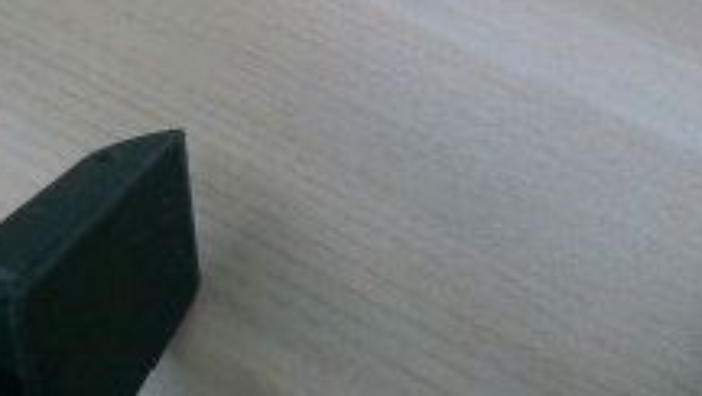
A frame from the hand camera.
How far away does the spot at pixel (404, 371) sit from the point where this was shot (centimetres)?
13.0cm
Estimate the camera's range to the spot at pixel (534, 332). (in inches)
5.1in
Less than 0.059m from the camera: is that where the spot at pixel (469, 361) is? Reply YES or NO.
NO
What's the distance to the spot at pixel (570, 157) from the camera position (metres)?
0.143m
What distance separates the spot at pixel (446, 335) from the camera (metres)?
0.131m
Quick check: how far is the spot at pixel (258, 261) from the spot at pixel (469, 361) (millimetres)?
44mm
